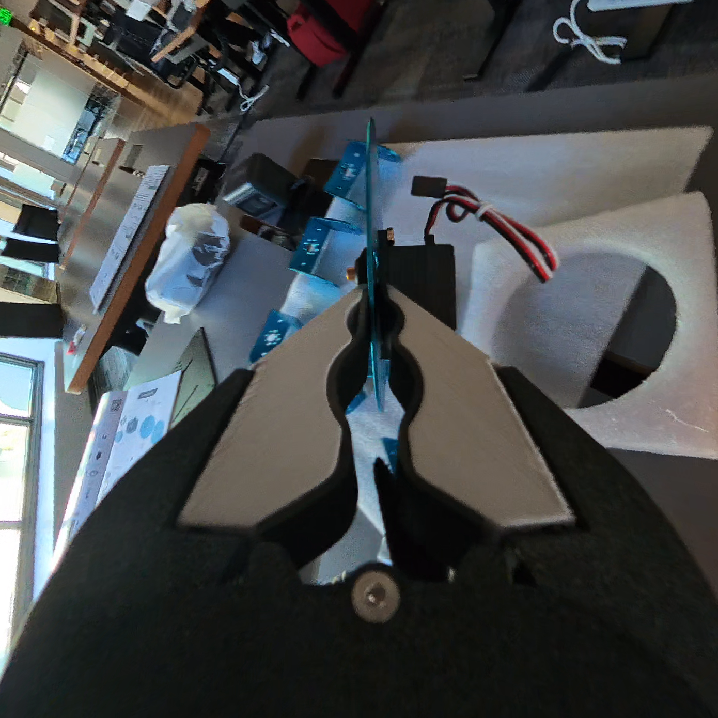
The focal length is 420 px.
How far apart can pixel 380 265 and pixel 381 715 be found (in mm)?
122

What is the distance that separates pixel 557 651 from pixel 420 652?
0.015m

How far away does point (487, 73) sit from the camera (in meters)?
1.396

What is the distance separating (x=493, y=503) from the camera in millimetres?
67

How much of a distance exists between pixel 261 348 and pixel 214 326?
189mm

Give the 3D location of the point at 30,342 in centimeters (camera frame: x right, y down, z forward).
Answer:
(-337.7, -22.1, 447.6)

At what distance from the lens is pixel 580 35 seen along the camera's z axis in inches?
44.21

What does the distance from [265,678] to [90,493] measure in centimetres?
79.4

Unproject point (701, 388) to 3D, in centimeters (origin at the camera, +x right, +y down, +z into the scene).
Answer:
(13.7, 1.0, 16.1)

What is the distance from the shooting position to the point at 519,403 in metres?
0.085

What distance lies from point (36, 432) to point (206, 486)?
4.227 metres

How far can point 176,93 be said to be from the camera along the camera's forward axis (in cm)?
487.9

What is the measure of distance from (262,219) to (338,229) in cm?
20.4

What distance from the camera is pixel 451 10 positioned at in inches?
65.02

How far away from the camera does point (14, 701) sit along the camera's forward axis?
0.051 metres

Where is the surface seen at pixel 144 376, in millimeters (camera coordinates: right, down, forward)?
(-352, 21, 711)

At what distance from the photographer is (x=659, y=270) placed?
0.603 feet

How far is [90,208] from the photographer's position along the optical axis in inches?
80.47
